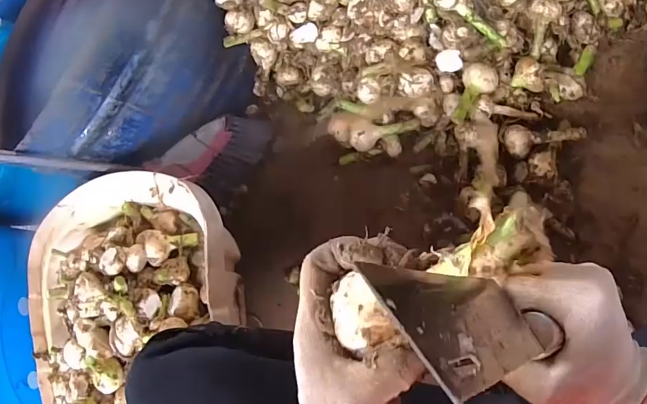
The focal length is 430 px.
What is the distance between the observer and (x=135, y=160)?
2.452 feet

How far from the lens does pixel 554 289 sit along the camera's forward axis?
192 millimetres

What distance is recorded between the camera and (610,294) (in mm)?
183

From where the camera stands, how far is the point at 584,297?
0.180 metres

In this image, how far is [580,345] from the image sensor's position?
177 millimetres

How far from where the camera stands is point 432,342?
0.369 ft

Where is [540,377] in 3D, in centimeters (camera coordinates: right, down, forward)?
(11.2, 9.1, 18.7)

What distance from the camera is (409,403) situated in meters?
0.382

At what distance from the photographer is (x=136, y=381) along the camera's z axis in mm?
394

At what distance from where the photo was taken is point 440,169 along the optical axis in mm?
697
